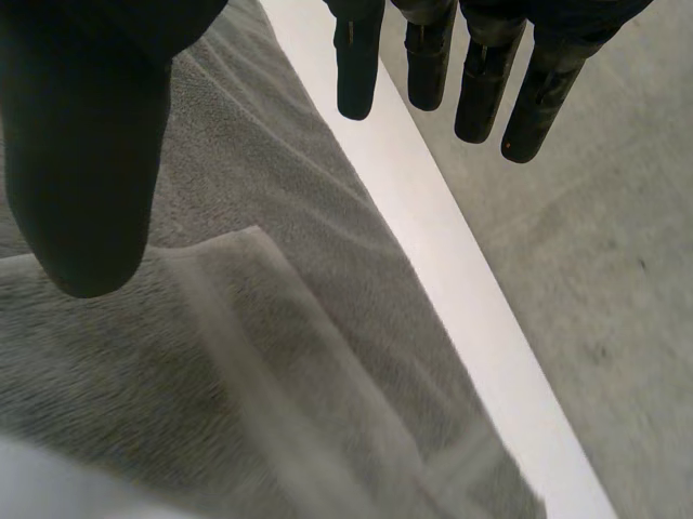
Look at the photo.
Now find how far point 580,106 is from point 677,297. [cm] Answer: 27 cm
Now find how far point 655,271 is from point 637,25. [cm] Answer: 32 cm
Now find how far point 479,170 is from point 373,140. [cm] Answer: 18 cm
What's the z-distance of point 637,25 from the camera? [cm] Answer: 54 cm
